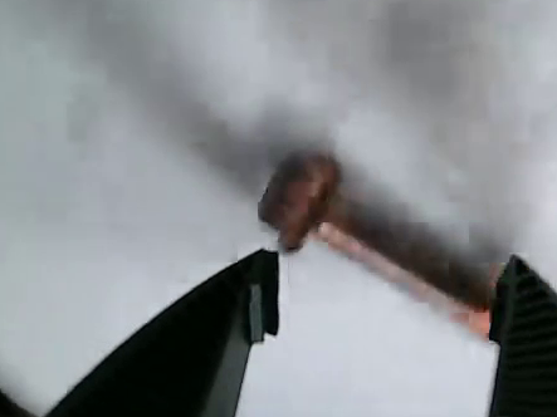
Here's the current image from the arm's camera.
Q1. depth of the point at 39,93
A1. ~5.0 inches.

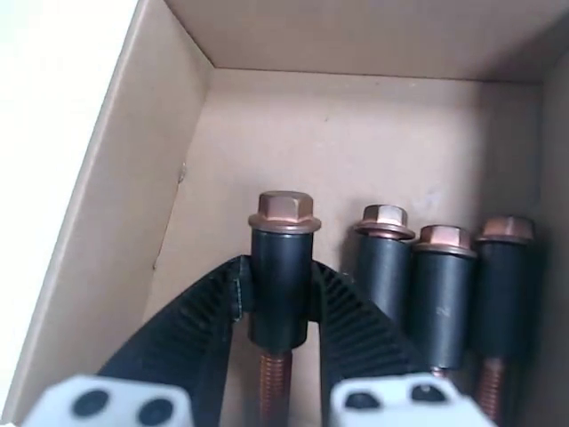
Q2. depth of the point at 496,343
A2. ~4.8 inches.

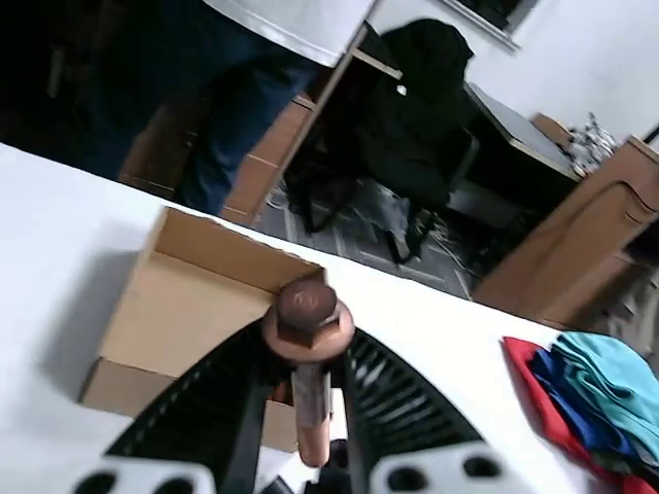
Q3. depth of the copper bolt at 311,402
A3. ~5.1 inches.

